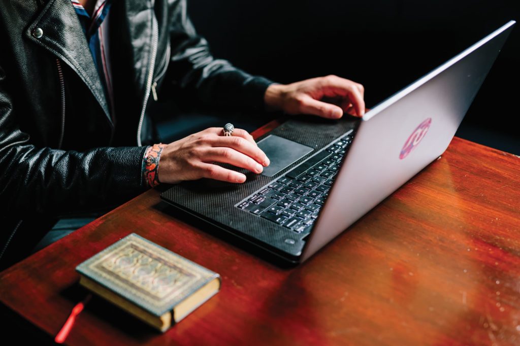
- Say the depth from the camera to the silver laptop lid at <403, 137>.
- 69.4 centimeters
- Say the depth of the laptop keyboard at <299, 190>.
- 77.5 centimeters
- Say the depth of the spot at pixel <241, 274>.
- 67.5 centimeters
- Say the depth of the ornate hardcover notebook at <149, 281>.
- 62.5 centimeters
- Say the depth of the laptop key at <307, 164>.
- 83.5 centimeters
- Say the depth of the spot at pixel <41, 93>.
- 92.9 centimeters
